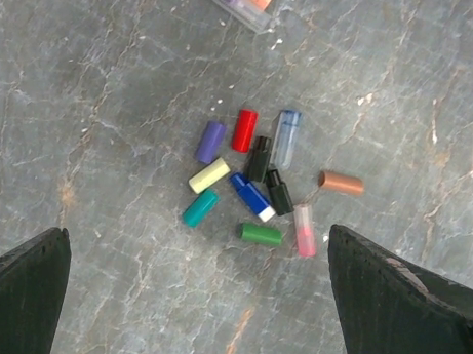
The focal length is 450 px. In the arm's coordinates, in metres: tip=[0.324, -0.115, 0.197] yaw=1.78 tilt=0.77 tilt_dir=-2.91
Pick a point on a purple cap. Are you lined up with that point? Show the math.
Purple cap: at (215, 129)
Where the gripper would land if it went straight down: (205, 178)
Gap right in the picture ≈ 0.007 m
Gap up in the picture ≈ 0.035 m
Picture right, in the arm's axes = (cos(yaw), sin(yaw)) = (cos(1.78), sin(1.78)) = (-0.208, 0.978)
Picture up, in the arm's axes = (-sin(yaw), cos(yaw)) = (-0.978, -0.208)
Move = gap right × picture right + gap up × picture up = 0.007 × (-0.208, 0.978) + 0.035 × (-0.978, -0.208) = (-0.036, 0.000) m
New position = tip + move = (0.324, -0.115) + (-0.036, 0.000) = (0.288, -0.115) m
Distance to move = √((-0.036)² + 0.000²) = 0.036 m
Lined up (within 0.02 m)? 0.036 ≥ 0.02, so no
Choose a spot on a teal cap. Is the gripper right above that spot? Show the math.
Teal cap: at (203, 203)
Where the gripper would land if it went straight down: (205, 178)
Gap right in the picture ≈ -0.002 m
Gap up in the picture ≈ -0.019 m
Picture right, in the arm's axes = (cos(yaw), sin(yaw)) = (cos(1.78), sin(1.78)) = (-0.208, 0.978)
Picture up, in the arm's axes = (-sin(yaw), cos(yaw)) = (-0.978, -0.208)
Move = gap right × picture right + gap up × picture up = -0.002 × (-0.208, 0.978) + (-0.019) × (-0.978, -0.208) = (0.019, 0.002) m
New position = tip + move = (0.324, -0.115) + (0.019, 0.002) = (0.343, -0.113) m
Distance to move = √(0.019² + 0.002²) = 0.019 m
Lined up (within 0.02 m)? 0.019 < 0.02, so yes
